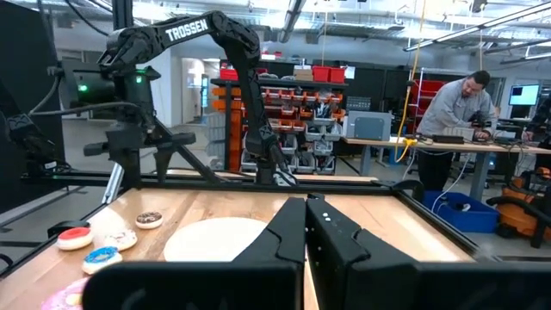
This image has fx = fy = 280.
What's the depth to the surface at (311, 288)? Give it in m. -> 0.384 meters
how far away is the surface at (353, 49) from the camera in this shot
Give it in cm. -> 481.5 centimeters
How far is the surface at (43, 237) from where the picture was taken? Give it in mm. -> 2077 millimeters
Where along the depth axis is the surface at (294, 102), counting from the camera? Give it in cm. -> 226.4 centimeters
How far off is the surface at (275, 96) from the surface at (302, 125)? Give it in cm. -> 31.7 centimeters
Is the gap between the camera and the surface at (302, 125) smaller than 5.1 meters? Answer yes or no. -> yes
